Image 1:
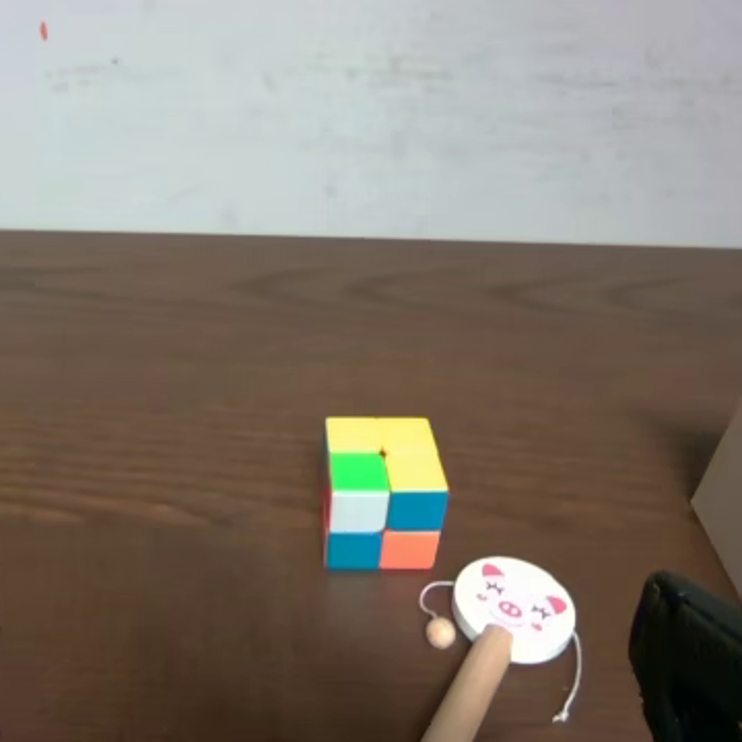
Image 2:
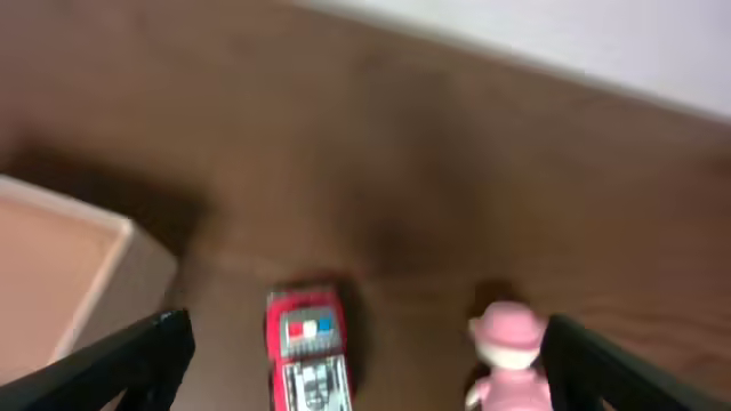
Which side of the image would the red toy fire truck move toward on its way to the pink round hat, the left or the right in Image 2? right
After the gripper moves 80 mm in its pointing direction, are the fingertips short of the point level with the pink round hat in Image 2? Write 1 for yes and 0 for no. 1
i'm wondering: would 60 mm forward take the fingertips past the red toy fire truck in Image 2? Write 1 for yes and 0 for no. 0
